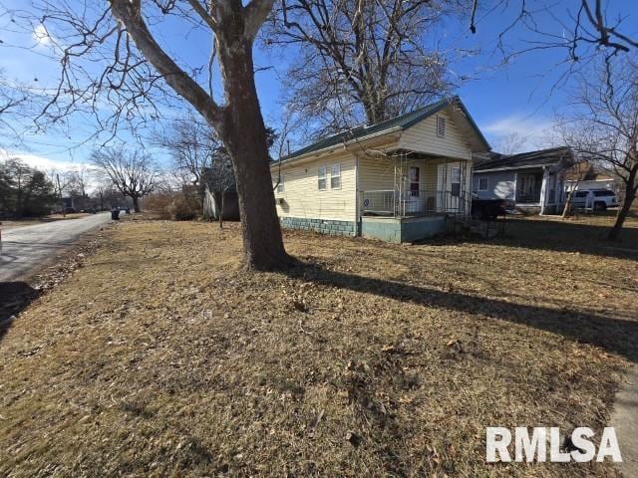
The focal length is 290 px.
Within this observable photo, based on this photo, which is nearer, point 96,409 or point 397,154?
point 96,409

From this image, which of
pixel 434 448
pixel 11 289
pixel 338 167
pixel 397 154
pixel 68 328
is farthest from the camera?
pixel 338 167

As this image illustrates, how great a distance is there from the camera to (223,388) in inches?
98.4

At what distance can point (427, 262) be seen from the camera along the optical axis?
6.98 meters

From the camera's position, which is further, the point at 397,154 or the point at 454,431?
the point at 397,154

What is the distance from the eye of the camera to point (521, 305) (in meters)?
4.37

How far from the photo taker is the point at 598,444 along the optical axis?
1962 millimetres

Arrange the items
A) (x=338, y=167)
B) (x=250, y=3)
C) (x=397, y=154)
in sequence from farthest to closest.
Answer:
(x=338, y=167) > (x=397, y=154) > (x=250, y=3)

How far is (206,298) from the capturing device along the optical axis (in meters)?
4.78

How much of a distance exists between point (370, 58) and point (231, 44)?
2.64 metres

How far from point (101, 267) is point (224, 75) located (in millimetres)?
5959

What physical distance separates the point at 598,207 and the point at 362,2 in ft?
102

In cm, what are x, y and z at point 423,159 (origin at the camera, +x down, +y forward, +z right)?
(-355, 1284, 467)

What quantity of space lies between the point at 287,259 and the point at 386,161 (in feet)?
24.9

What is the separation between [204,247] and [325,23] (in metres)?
7.53

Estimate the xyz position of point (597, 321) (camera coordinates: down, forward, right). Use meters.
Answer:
(1.10, 3.84, 3.74)

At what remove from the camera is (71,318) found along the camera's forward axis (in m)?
4.29

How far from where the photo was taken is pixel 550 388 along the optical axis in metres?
2.49

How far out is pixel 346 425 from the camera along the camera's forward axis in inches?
82.0

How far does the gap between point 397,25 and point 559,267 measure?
20.8 feet

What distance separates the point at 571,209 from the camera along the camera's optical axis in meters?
21.1

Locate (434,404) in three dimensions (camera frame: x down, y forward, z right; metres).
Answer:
(1.33, 2.29, 0.92)

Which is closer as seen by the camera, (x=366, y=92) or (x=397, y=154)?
(x=366, y=92)
